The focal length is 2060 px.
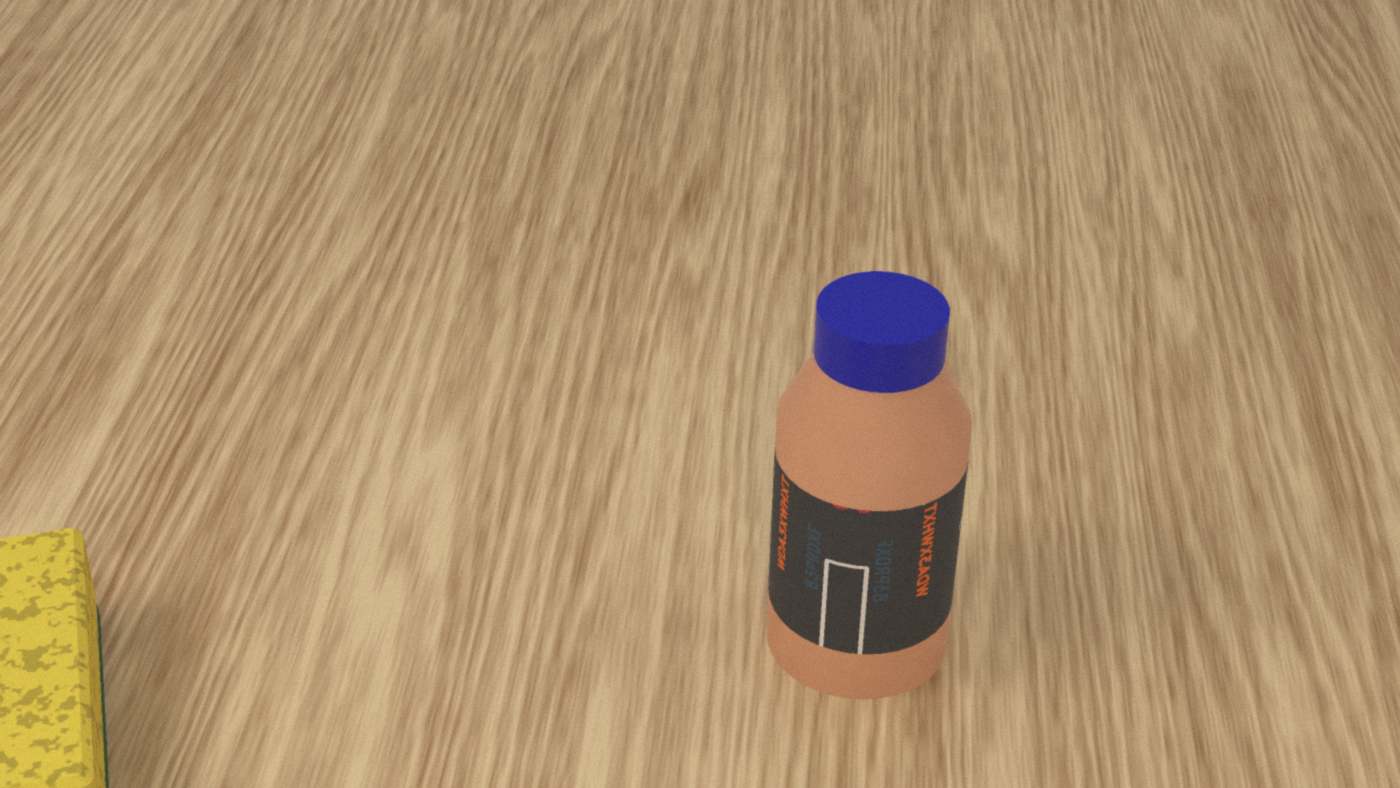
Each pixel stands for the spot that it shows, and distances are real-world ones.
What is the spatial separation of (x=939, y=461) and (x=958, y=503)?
0.020 meters

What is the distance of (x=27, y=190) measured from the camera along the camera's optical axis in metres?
0.692

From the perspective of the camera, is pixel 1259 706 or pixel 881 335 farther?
pixel 1259 706

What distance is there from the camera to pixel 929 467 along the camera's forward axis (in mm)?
464

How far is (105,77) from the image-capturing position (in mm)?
759

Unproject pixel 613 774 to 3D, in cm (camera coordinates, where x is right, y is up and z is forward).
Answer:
(-2.0, -8.9, 48.1)

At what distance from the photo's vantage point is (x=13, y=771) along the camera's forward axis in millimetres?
437

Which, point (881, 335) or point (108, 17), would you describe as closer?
point (881, 335)

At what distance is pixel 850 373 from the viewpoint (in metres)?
0.457

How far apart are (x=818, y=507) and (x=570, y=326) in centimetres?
17.9

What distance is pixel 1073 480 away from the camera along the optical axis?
0.573 metres

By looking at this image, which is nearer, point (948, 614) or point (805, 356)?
point (948, 614)

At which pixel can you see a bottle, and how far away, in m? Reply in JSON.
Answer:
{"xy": [868, 492], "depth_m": 0.464}

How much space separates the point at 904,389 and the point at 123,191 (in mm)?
342

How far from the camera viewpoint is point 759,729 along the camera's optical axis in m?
0.493

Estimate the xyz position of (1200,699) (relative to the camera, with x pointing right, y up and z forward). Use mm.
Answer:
(122, -75, 504)

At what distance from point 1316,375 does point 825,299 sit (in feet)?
0.718

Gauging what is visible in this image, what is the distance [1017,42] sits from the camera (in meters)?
0.794
